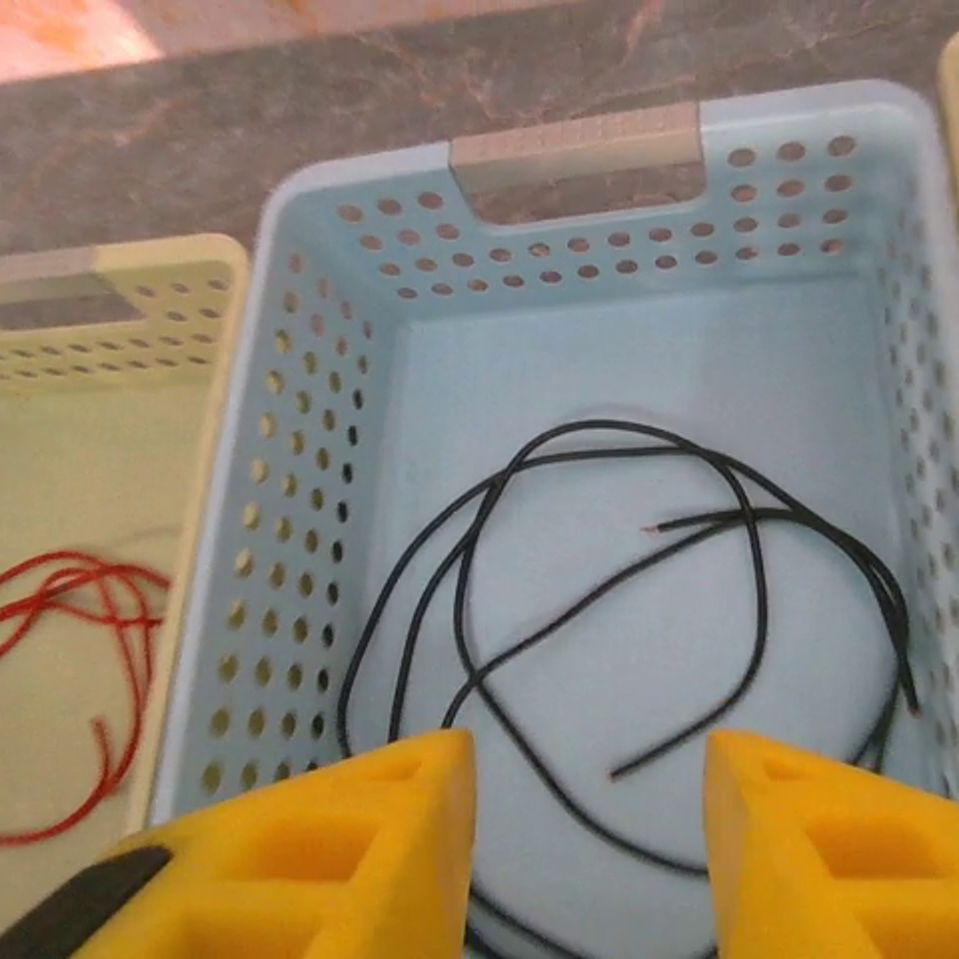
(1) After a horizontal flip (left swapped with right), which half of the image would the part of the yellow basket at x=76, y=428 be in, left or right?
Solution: right
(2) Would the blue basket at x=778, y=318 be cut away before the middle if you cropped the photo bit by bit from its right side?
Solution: yes
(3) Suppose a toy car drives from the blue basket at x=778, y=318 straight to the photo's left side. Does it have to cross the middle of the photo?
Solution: yes
